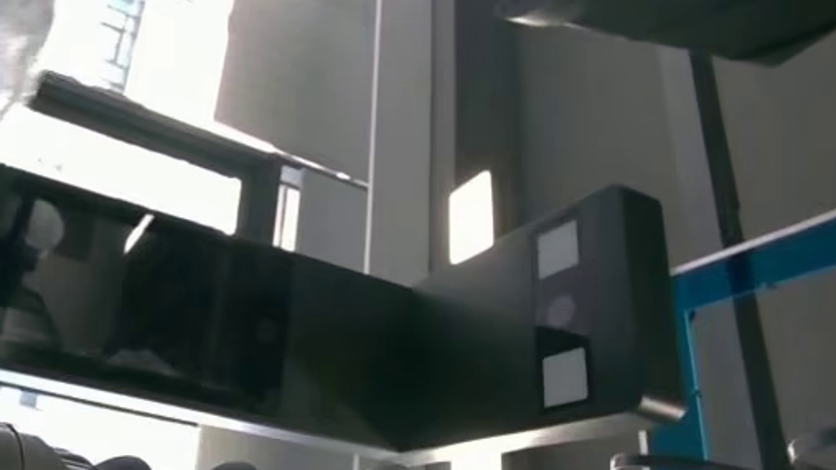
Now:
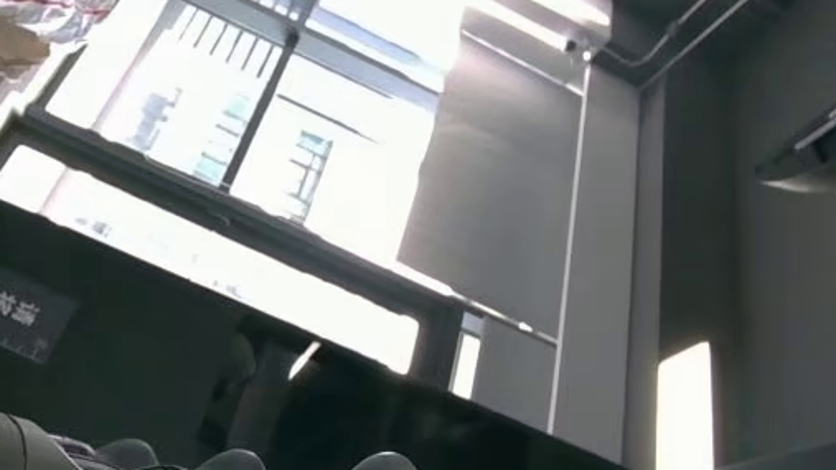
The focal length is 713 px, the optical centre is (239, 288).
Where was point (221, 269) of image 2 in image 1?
[47, 149]
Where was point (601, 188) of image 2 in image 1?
[400, 34]
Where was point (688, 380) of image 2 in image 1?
[473, 207]
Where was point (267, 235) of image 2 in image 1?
[84, 106]
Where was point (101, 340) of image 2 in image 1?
out of view
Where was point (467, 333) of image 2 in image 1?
[287, 186]
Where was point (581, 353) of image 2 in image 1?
[390, 194]
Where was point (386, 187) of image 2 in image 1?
[197, 46]
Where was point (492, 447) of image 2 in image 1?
[259, 274]
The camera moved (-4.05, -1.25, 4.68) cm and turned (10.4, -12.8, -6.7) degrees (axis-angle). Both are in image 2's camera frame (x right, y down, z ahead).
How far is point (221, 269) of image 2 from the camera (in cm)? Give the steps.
Match in image 1: (47, 149)
Lens distortion: small
Corrected for the turn = (47, 149) rotated by (-10.4, 12.8, 6.7) degrees = (222, 271)
Disparity in y = 271 − 269 = 2 px, too small to triangulate
Depth by eye ≈ 302.2 cm
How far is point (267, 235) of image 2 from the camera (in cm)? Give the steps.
Match in image 1: (84, 106)
Lens distortion: small
Corrected for the turn = (84, 106) rotated by (-10.4, 12.8, 6.7) degrees = (262, 235)
Disparity in x = 262 − 267 = -5 px, too small to triangulate
Depth by eye ≈ 306.3 cm
